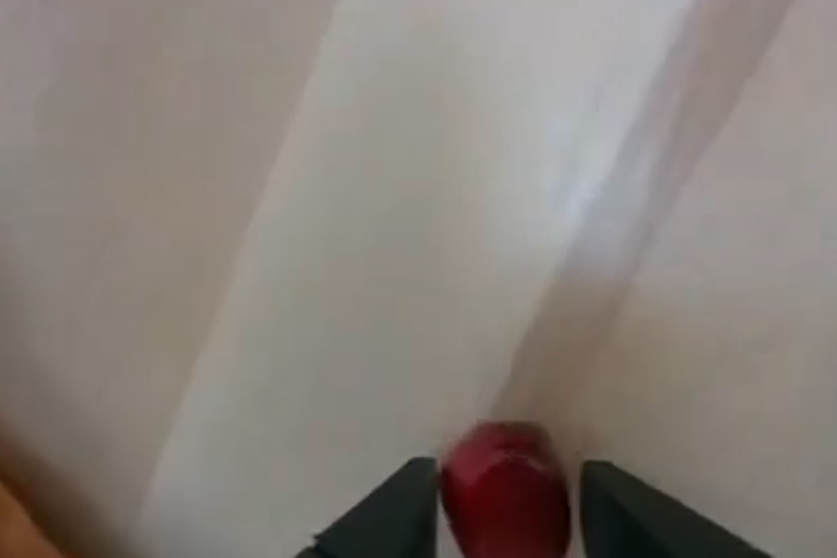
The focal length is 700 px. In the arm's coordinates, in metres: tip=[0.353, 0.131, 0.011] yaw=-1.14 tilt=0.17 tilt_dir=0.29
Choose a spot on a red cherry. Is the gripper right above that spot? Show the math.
Red cherry: at (507, 503)
Where the gripper would land: (512, 488)
Offset right in the image ≈ -0.002 m
Offset up in the image ≈ 0.001 m
Image right, in the arm's axes = (cos(yaw), sin(yaw)) = (cos(-1.14), sin(-1.14)) = (0.418, -0.909)
Image up, in the arm's axes = (-sin(yaw), cos(yaw)) = (0.909, 0.418)
Move = offset right × image right + offset up × image up = -0.002 × (0.418, -0.909) + 0.001 × (0.909, 0.418) = (0.000, 0.002) m
Goal = tip + move = (0.353, 0.131) + (0.000, 0.002) = (0.353, 0.133) m
Distance to move = √(0.000² + 0.002²) = 0.002 m
Lined up (within 0.02 m)? 0.002 < 0.02, so yes
